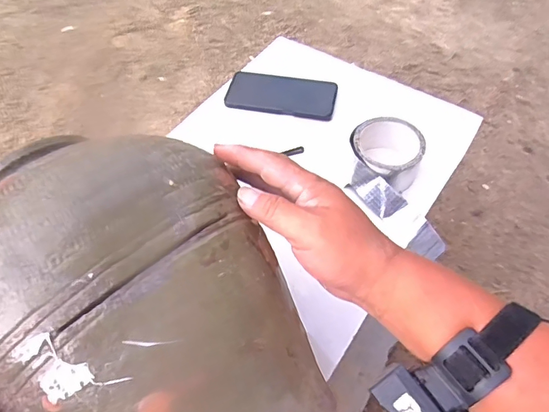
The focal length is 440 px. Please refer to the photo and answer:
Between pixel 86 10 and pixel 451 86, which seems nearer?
pixel 451 86

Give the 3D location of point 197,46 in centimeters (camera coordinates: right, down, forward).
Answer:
(-23.3, -48.3, 134.1)

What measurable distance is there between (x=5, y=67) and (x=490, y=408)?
1443 millimetres

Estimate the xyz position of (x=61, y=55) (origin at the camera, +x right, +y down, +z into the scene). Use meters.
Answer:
(-0.613, -0.432, 1.269)

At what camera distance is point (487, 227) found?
3.188 feet

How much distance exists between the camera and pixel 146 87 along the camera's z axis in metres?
1.269

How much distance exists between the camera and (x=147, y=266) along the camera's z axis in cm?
26.8

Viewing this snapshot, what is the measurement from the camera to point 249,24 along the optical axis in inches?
55.71

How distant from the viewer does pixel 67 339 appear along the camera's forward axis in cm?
24.6

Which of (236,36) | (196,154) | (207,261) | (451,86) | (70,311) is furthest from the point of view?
(236,36)

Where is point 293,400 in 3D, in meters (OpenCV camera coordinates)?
(0.013, 0.128, 0.290)

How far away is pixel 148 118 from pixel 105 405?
1.041 metres

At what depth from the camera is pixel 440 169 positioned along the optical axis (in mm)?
606

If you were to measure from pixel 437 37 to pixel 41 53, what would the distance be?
1.206 metres

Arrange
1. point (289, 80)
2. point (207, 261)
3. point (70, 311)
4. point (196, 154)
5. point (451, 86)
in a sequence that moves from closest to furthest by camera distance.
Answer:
1. point (70, 311)
2. point (207, 261)
3. point (196, 154)
4. point (289, 80)
5. point (451, 86)

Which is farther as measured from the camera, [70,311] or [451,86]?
[451,86]

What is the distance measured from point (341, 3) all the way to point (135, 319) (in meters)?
1.482

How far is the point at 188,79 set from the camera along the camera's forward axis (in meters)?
1.260

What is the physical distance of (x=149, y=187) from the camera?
28.1 cm

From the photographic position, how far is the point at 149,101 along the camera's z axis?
123.6cm

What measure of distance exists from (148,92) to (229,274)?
42.56 inches

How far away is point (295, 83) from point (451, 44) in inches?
35.89

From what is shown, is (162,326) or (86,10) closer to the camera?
(162,326)
